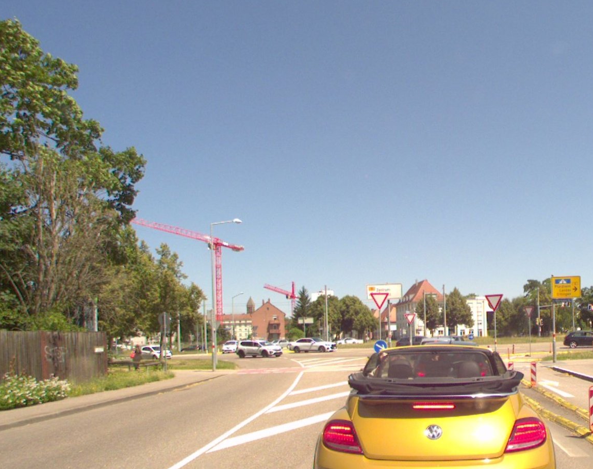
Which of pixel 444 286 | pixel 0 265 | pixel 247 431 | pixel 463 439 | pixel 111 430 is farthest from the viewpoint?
pixel 444 286

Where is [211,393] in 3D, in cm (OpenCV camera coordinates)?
(-258, 507, 1684)

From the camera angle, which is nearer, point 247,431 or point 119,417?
point 247,431

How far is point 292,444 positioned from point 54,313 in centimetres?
1385

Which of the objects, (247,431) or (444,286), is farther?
(444,286)

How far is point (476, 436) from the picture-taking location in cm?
301

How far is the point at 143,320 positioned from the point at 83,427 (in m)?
29.5

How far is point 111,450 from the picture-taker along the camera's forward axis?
8051 mm

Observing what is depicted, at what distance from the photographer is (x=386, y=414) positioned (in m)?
3.37

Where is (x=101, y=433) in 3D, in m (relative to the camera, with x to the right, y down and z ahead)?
(-3.41, 3.64, 9.97)

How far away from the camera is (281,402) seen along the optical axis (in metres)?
12.5

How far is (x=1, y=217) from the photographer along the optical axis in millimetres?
24599

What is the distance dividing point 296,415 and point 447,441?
7.38m

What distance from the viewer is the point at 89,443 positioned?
8.98 meters

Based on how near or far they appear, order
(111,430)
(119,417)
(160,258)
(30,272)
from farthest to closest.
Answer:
(160,258) → (30,272) → (119,417) → (111,430)

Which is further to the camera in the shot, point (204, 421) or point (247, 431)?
point (204, 421)

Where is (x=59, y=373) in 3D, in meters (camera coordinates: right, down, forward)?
(-7.19, 4.55, 18.13)

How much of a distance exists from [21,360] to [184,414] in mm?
7053

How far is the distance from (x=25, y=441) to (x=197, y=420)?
8.92ft

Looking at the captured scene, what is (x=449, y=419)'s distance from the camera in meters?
3.16

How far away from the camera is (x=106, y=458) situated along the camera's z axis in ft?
24.5

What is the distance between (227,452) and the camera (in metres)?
7.01

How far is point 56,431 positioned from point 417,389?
9443 mm
